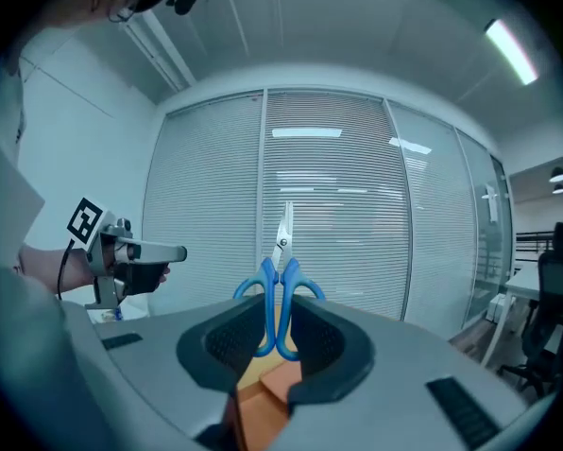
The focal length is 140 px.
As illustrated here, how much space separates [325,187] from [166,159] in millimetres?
1414

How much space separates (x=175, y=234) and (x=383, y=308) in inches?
66.37

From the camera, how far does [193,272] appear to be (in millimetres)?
951

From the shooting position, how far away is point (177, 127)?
1.08 meters

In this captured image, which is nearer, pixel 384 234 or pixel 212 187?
pixel 384 234

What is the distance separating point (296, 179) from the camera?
3.066 feet

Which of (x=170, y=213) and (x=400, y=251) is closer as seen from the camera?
(x=400, y=251)

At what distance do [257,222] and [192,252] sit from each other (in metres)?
0.56

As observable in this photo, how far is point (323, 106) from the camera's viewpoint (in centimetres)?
96.8

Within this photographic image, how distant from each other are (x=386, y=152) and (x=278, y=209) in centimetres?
96.1

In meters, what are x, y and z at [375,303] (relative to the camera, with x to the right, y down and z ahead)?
(0.671, 0.559, 0.829)

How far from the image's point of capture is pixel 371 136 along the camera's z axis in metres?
0.91

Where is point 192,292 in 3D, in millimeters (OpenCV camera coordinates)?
(-693, 517, 940)

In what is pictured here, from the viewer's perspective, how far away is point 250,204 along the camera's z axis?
3.129ft

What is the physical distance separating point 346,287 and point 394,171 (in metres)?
0.93

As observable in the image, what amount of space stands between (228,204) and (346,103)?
1.30 m

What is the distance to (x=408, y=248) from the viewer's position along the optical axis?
2.735 feet

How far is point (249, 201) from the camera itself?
95.5cm

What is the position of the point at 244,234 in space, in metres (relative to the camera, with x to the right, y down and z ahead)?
(-0.251, 0.057, 0.942)

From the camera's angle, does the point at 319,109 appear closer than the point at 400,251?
No

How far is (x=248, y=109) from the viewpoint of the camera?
1025 mm
